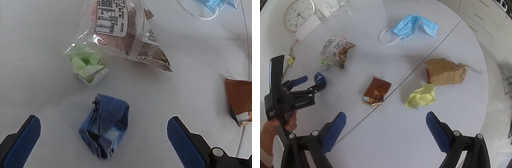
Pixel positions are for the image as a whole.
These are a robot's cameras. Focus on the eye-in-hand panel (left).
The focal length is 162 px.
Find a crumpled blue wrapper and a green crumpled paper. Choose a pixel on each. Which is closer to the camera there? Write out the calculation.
Crumpled blue wrapper: pixel (104, 126), depth ~ 11.3 cm
Green crumpled paper: pixel (89, 67), depth ~ 13.6 cm
Depths: 11.3 < 13.6
Closer to the camera: crumpled blue wrapper
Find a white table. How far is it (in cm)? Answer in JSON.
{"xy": [1, 35], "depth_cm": 18.3}
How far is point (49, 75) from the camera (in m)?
0.16
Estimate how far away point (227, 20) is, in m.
0.21
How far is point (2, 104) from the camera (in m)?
0.14
